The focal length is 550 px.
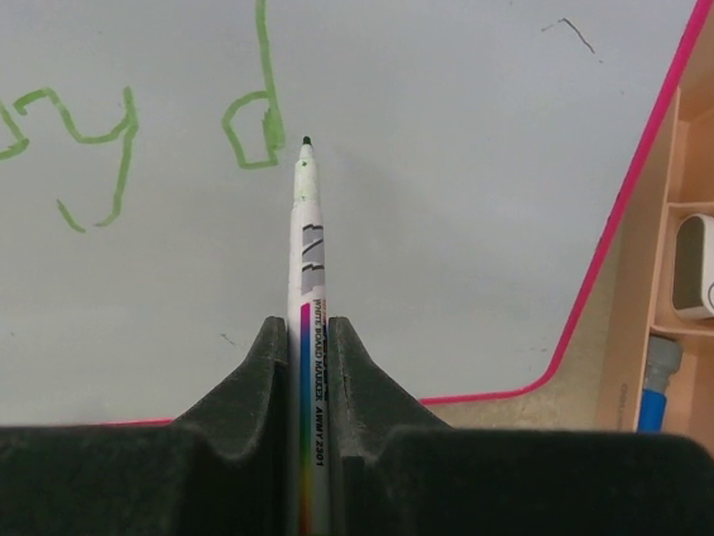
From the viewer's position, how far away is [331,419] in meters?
0.108

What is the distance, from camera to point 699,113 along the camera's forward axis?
38.3 centimetres

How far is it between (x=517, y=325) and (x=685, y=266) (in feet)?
0.437

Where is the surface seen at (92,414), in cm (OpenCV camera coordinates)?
(-14.9, 8.2, 29.8)

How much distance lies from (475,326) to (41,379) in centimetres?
22.9

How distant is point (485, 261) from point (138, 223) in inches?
6.14

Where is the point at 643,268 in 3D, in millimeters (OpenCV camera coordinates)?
(178, 0, 355)

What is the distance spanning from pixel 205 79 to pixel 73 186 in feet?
0.230

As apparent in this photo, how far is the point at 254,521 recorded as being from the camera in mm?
59

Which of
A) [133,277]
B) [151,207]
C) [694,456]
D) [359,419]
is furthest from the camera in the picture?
[133,277]

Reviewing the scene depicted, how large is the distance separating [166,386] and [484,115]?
0.209 m

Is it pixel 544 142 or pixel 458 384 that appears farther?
pixel 458 384

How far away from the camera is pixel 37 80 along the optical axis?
0.179 meters

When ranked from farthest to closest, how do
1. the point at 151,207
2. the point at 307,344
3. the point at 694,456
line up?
the point at 151,207 → the point at 307,344 → the point at 694,456

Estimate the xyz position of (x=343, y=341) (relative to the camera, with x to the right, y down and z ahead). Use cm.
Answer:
(-0.3, 1.6, 12.2)

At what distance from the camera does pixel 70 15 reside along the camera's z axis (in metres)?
0.168

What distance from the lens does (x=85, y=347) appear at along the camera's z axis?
26.3 centimetres

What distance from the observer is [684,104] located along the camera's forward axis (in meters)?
0.379

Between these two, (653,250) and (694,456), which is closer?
(694,456)

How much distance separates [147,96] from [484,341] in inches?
8.11

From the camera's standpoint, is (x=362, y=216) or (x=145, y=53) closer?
(x=145, y=53)

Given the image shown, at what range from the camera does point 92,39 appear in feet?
0.569

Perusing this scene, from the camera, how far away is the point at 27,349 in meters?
0.260
